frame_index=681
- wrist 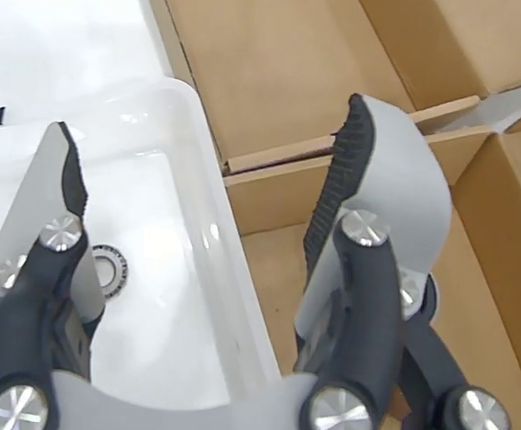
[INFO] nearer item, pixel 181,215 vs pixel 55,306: Pixel 55,306
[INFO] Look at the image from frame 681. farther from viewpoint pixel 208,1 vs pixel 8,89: Pixel 208,1
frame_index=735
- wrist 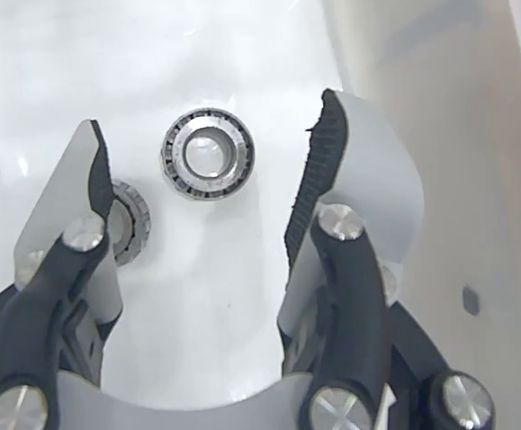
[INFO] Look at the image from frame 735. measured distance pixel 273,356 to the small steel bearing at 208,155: 4 inches
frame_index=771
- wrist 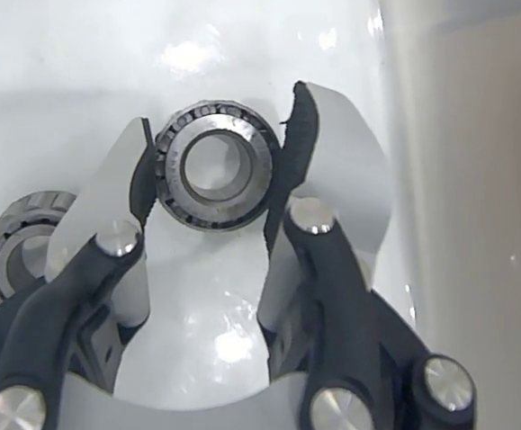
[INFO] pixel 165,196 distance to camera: 5 inches
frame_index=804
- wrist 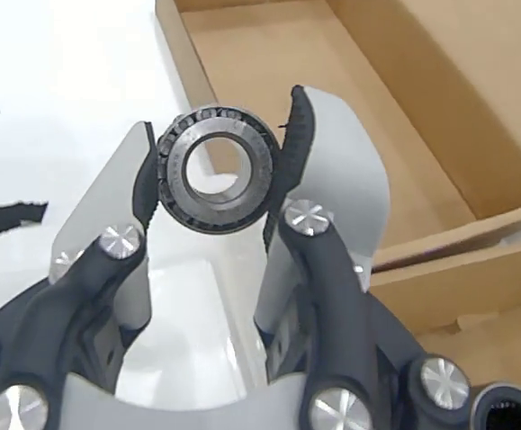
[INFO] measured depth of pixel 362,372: 3 inches
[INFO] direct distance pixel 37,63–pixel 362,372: 15 inches
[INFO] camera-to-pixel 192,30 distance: 16 inches
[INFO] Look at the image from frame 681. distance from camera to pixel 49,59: 13 inches
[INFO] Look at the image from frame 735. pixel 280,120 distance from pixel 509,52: 4 inches
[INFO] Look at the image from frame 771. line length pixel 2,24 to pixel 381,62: 5 inches
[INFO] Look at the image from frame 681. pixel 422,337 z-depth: 4 inches
